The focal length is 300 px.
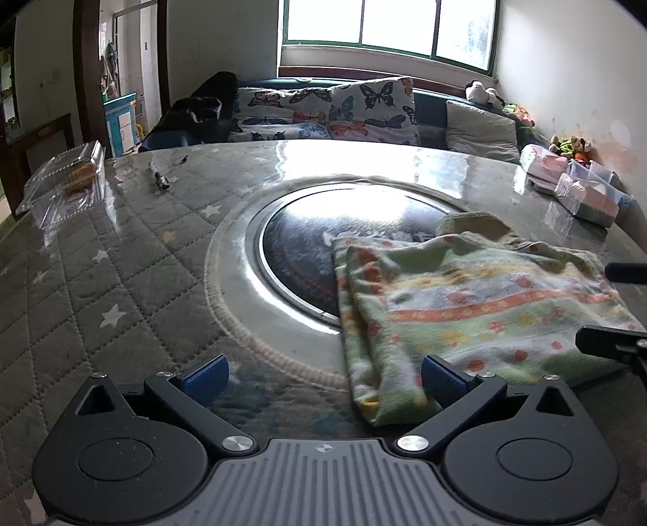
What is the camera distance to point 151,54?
2.629 m

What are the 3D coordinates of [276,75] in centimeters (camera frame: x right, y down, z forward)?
(-33.2, -138.7, 163.2)

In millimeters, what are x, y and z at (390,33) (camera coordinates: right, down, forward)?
(576, -2253, 1956)

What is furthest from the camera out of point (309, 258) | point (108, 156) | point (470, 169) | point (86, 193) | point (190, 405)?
point (108, 156)

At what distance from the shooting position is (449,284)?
213 millimetres

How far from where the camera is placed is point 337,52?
197.2 cm

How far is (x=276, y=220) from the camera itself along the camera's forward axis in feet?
0.974

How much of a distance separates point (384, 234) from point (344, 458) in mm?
254

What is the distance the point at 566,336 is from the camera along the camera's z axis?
16.4 cm

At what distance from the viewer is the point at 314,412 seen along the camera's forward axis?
5.90 inches

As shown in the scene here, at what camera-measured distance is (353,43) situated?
6.620ft

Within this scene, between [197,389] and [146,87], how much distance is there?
4.408 metres

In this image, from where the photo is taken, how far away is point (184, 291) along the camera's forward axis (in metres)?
0.212

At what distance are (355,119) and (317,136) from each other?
290mm

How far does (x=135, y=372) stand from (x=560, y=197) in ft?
2.177

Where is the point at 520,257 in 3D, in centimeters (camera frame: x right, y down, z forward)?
(18.5, -2.6, 24.4)

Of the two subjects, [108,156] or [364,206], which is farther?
[108,156]

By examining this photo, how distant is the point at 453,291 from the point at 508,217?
0.732 feet

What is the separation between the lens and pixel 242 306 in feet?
0.679

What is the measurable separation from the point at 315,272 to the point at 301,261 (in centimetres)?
1.9

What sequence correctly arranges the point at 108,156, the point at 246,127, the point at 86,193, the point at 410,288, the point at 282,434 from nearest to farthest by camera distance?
1. the point at 282,434
2. the point at 410,288
3. the point at 86,193
4. the point at 246,127
5. the point at 108,156

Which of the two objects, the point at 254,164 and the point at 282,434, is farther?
the point at 254,164

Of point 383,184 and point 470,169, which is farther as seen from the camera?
point 470,169
